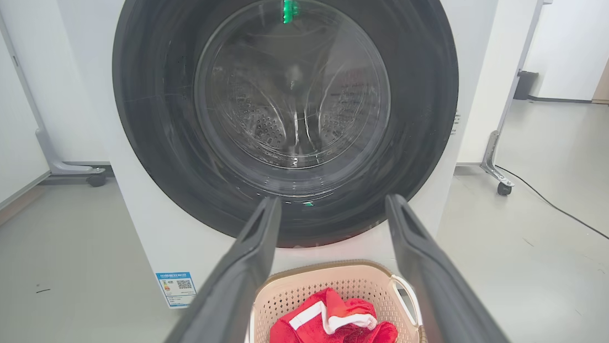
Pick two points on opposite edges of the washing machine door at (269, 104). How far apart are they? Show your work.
Actual size ≈ 38.1 cm
Endpoints: (116, 104), (455, 104)
Size in pixels = 455 − 116 = 339 px
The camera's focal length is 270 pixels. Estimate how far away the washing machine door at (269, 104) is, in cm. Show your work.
Distance from the camera = focal length × actual size ÷ size in pixels = 270 × 38.1 ÷ 339 = 30.3 cm
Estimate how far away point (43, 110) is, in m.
0.78
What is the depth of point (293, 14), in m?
0.32
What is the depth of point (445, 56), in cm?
31.6
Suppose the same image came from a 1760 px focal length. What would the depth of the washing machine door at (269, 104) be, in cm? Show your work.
Distance from the camera = focal length × actual size ÷ size in pixels = 1760 × 38.1 ÷ 339 = 197.8 cm
